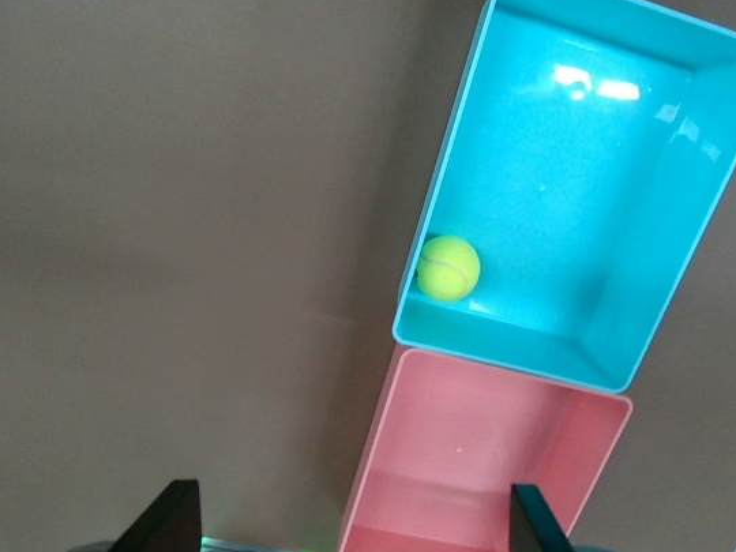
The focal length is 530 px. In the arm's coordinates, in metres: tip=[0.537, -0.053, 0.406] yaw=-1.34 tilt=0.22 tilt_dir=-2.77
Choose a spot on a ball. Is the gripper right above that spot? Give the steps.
Ball: pixel (447, 270)
Going straight down, the gripper lands at: (366, 230)
Offset right in the image ≈ 0.077 m
Offset up in the image ≈ -0.028 m
Image right, in the arm's axes = (cos(yaw), sin(yaw)) = (cos(-1.34), sin(-1.34)) = (0.229, -0.973)
Image up, in the arm's axes = (-sin(yaw), cos(yaw)) = (0.973, 0.229)
Move = offset right × image right + offset up × image up = 0.077 × (0.229, -0.973) + (-0.028) × (0.973, 0.229) = (-0.010, -0.081) m
New position = tip + move = (0.537, -0.053) + (-0.010, -0.081) = (0.527, -0.134) m
Distance to move = √((-0.010)² + (-0.081)²) = 0.082 m
Lined up (within 0.02 m)? 0.082 ≥ 0.02, so no
